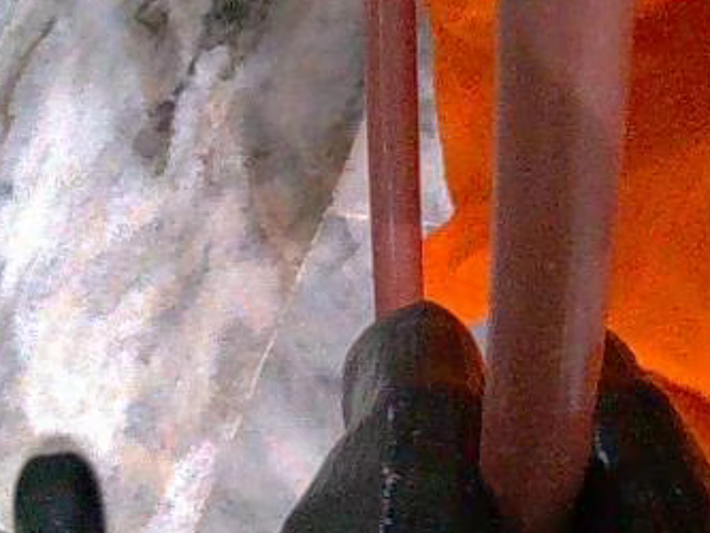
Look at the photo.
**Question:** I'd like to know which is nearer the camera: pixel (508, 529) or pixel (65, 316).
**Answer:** Pixel (508, 529).

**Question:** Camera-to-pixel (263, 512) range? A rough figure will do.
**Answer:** Approximately 70 cm.

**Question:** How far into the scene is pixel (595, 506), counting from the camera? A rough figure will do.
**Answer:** Approximately 6 cm.

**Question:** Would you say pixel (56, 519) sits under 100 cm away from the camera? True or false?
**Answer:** True.

